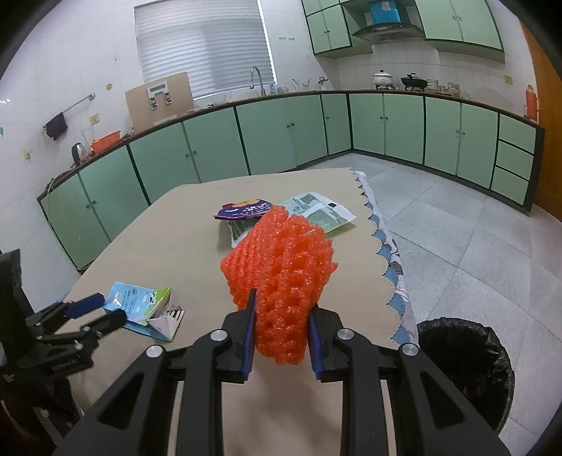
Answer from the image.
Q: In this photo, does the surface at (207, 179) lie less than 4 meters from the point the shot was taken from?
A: yes
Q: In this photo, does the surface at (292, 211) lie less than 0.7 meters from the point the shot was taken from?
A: yes
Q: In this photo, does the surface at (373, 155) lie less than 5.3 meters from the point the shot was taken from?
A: yes
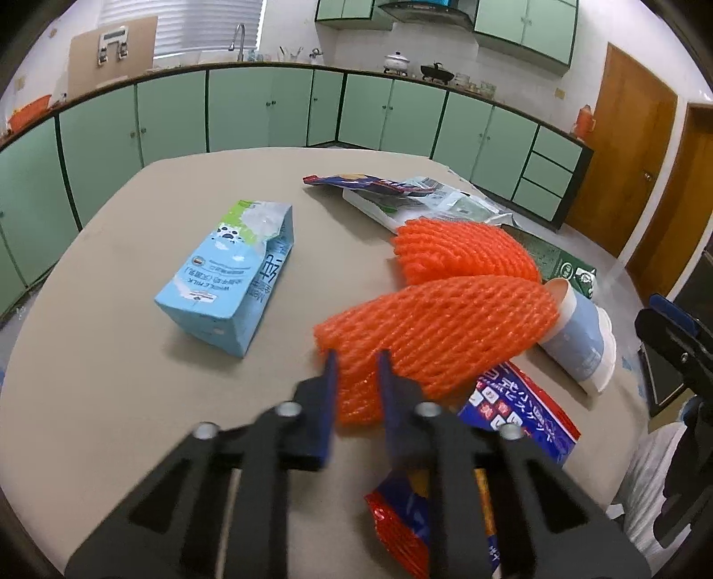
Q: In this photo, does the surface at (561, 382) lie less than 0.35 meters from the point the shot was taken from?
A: yes
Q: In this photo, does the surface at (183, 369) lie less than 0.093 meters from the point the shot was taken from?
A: no
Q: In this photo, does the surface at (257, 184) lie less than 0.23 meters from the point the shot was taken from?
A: no
